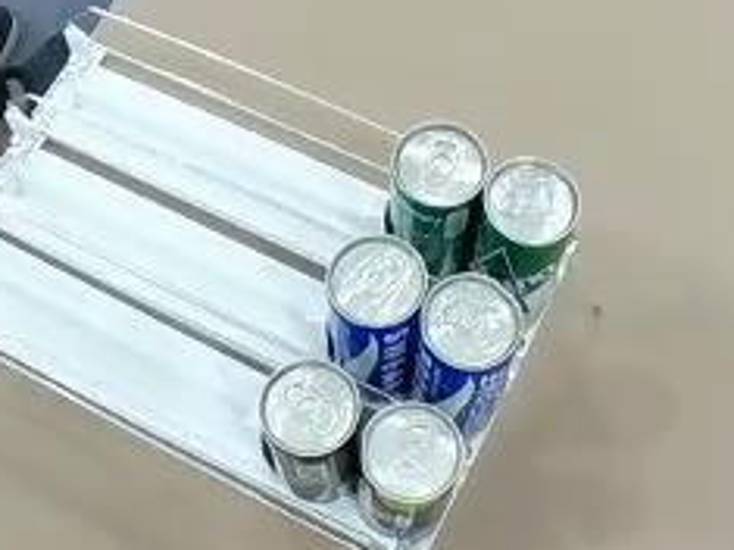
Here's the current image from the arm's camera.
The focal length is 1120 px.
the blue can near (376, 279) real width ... 4.4 cm
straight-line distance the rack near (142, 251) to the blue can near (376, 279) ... 21.6 cm
